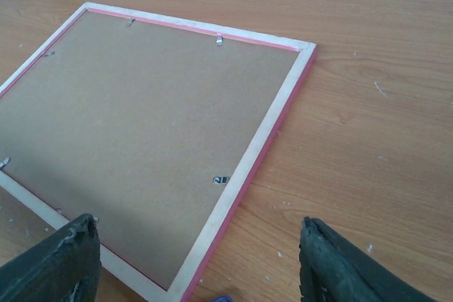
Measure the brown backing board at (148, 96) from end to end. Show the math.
Real size ≈ 30.6 cm
Edge pixels: (63, 214), (195, 33)
Size in the image = √((195 − 63)² + (214 − 33)²) = 224 px
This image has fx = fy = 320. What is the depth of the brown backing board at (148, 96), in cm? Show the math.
Distance from the camera = focal length × real size / size in the image = 320 × 30.6 / 224 = 43.7 cm
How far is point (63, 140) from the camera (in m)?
0.417
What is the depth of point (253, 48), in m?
0.426
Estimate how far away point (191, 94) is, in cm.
40.6
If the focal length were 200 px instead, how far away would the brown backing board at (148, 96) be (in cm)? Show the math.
Distance from the camera = focal length × real size / size in the image = 200 × 30.6 / 224 = 27.3 cm
